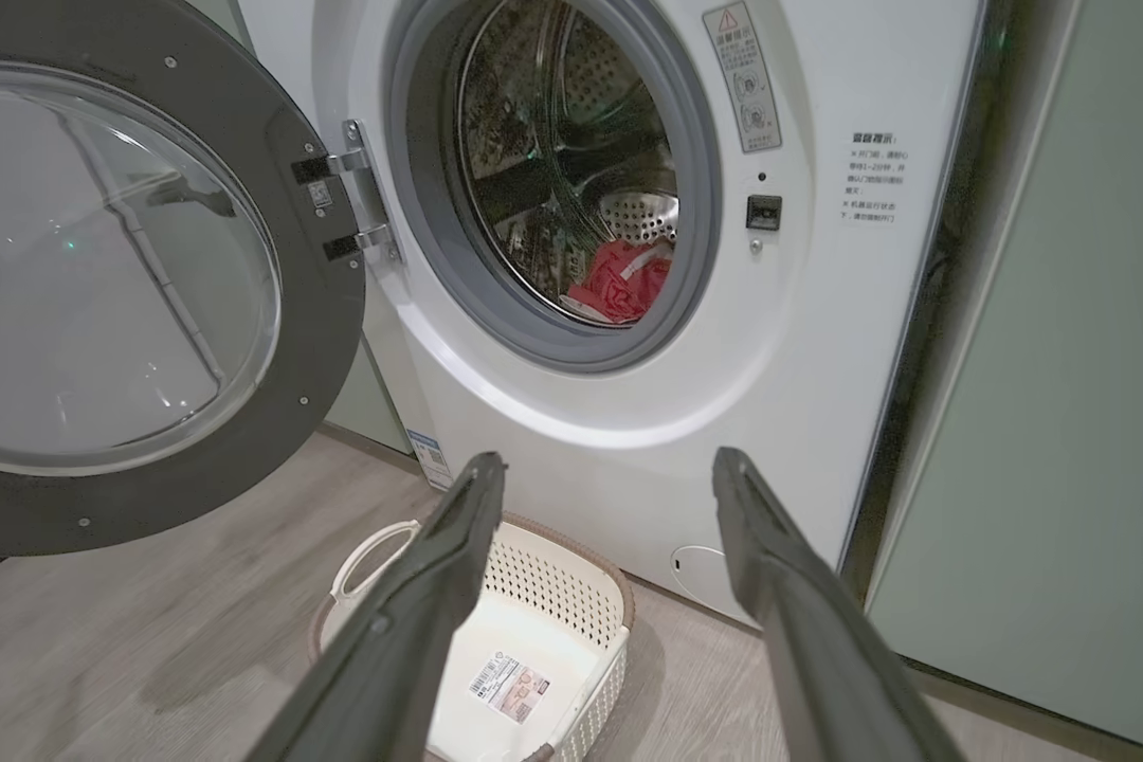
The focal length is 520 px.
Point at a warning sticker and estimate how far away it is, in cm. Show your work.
Pixel: (507, 686)
Endpoints: (482, 669), (537, 703)
Span in pixels = √((537 - 482)² + (703 - 669)²) = 65 px
Physical span ≈ 7.5 cm
Distance from the camera = focal length · physical span / span in pixels = 520 · 7.5 / 65 = 60.0 cm
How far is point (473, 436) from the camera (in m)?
0.666
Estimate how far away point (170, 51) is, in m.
0.363
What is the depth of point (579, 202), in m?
0.744
